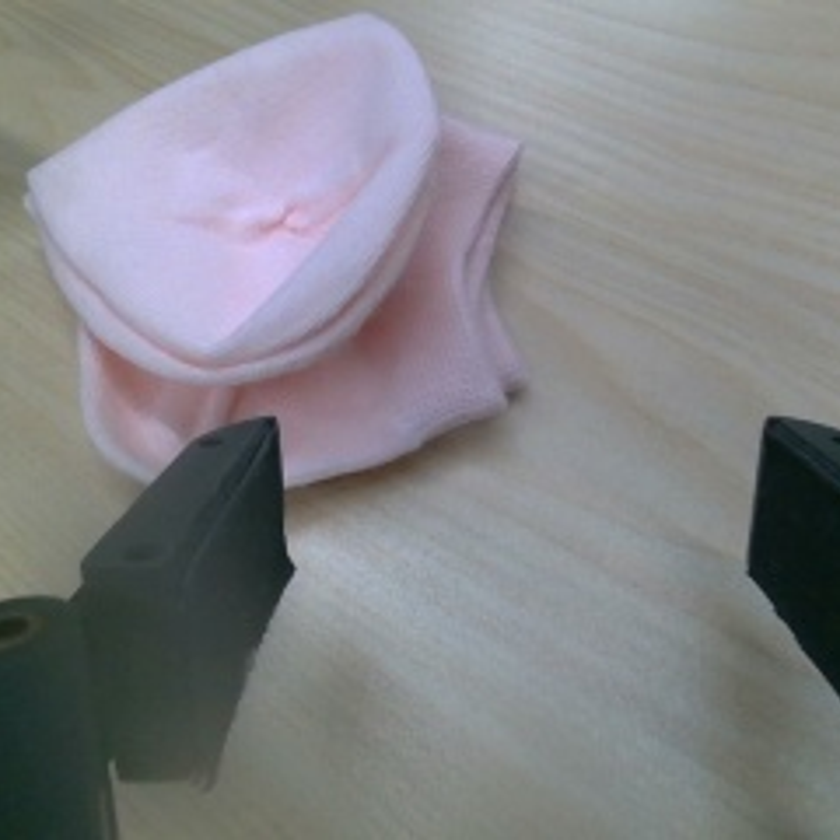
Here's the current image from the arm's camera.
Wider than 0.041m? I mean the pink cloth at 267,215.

yep

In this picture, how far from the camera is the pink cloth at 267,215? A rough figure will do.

0.15m

